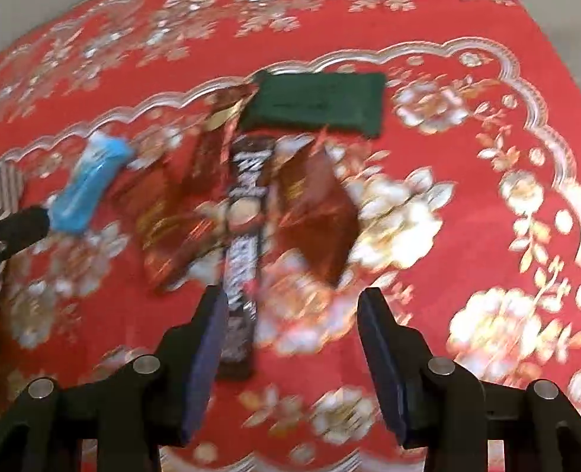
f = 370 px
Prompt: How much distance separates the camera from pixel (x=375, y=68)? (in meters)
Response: approximately 0.235 meters

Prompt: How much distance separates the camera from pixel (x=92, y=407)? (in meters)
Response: approximately 0.066 meters

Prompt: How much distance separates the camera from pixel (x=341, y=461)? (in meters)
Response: approximately 0.150 meters

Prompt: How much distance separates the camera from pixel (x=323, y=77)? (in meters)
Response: approximately 0.229 meters

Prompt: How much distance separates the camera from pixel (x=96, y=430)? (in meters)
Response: approximately 0.064 meters

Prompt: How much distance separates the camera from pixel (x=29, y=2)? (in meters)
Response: approximately 0.419 meters

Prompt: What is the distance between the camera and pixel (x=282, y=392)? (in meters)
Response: approximately 0.169 meters

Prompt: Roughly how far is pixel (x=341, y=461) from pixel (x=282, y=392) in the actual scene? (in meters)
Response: approximately 0.046 meters

